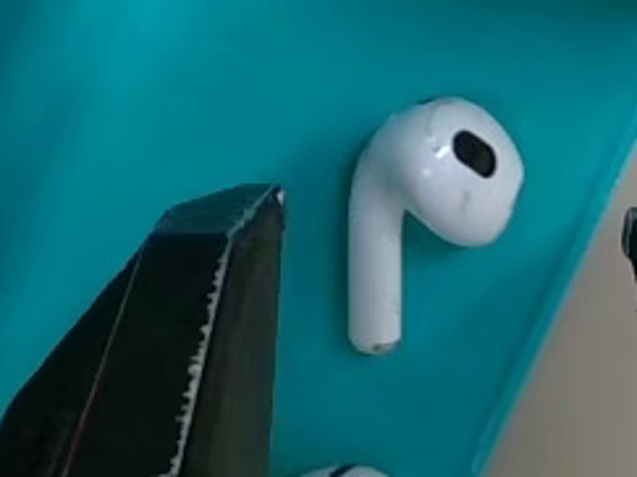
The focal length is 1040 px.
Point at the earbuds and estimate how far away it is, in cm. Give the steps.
Pixel: (418, 197)
Edge pixels: (347, 282), (493, 121)
Span in pixels = √((493 − 347)² + (282 − 121)²) = 217 px
Actual span ≈ 2.4 cm
Distance = focal length × actual span ÷ span in pixels = 1040 × 2.4 ÷ 217 = 11.5 cm
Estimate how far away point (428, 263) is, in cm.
11.8
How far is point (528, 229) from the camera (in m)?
0.119
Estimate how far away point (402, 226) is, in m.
0.116
